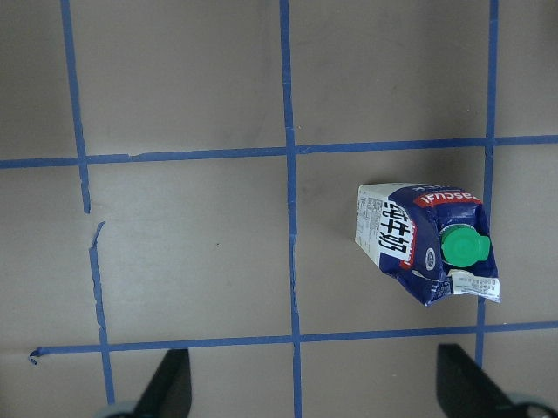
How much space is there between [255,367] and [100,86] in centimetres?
39.2

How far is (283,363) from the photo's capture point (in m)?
0.53

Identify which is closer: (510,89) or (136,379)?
(510,89)

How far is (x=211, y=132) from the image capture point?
47.4 centimetres

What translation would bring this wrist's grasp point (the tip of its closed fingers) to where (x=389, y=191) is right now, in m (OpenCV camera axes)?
(0.095, -0.075, 0.238)

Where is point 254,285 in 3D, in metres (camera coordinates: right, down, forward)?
(-0.033, 0.096, 0.508)

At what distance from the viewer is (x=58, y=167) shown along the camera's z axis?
47.7cm

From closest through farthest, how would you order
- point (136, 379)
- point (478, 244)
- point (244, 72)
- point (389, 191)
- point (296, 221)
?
point (478, 244) → point (389, 191) → point (244, 72) → point (296, 221) → point (136, 379)

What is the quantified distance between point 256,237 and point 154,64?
0.23 m

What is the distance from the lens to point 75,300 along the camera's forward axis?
0.51m

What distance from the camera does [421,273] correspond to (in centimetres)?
32.7

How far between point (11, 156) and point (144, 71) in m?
0.19

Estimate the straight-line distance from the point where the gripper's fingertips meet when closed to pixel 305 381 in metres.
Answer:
0.41

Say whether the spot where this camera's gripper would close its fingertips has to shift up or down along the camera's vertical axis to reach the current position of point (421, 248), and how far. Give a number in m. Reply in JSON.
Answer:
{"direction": "up", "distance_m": 0.025}

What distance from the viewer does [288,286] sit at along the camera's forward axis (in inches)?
20.05

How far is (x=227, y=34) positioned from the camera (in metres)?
0.46

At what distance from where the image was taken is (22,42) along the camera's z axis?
452mm

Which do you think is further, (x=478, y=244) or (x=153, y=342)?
(x=153, y=342)

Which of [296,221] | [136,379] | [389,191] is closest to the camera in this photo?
[389,191]

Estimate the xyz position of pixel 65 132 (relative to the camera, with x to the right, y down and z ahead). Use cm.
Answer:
(-25.0, -8.9, 47.1)

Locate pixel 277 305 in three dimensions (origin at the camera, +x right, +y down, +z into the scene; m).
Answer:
(-0.004, 0.122, 0.513)

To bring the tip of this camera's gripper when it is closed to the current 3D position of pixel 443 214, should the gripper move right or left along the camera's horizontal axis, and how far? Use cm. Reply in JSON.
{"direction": "right", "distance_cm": 11.4}

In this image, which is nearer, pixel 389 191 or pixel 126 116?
pixel 389 191

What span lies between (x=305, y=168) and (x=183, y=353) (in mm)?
365

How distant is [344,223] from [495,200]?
7.34 inches

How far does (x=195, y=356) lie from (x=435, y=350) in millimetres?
312

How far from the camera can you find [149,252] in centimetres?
49.8
